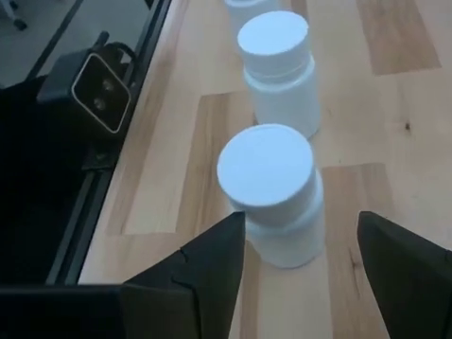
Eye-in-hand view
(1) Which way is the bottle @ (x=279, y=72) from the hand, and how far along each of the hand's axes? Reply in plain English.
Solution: Roughly 0.007 m to the left, 0.048 m up and 0.061 m forward.
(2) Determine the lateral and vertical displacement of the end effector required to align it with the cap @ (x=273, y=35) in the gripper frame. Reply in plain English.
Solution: In the end effector's frame, pointing the fingers straight at the cap @ (x=273, y=35) calls for a shift of 0.010 m to the left and 0.065 m up.
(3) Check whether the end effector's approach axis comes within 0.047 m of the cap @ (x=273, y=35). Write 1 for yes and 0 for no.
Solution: 0
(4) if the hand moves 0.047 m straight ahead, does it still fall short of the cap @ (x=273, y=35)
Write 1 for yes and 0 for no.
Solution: 1
